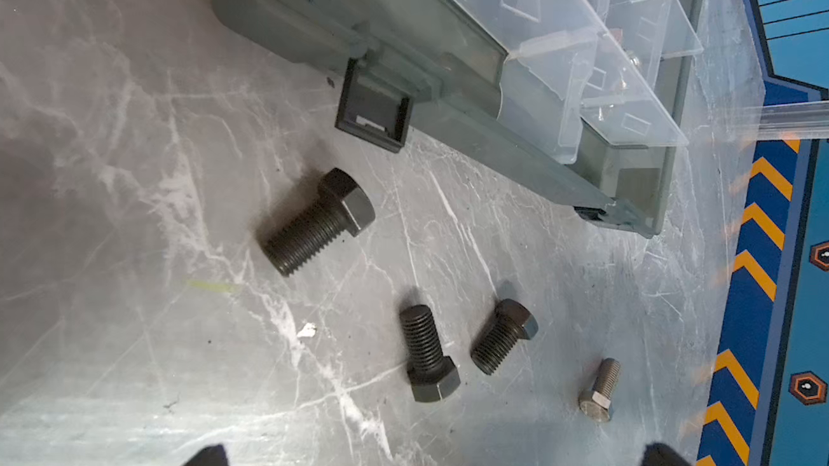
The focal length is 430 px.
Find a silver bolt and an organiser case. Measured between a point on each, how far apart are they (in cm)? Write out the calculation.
Silver bolt: pixel (600, 388), depth ≈ 35.5 cm
Organiser case: pixel (437, 24), depth ≈ 20.6 cm
Offset in the image plane ≈ 25.5 cm
Depth offset = 35.5 - 20.6 = 14.9 cm
Total distance = √(offset in the image plane² + depth offset²) = √(25.5² + 14.9²) = 29.5 cm
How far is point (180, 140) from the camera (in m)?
0.14
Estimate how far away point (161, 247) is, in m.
0.14
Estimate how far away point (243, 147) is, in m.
0.15
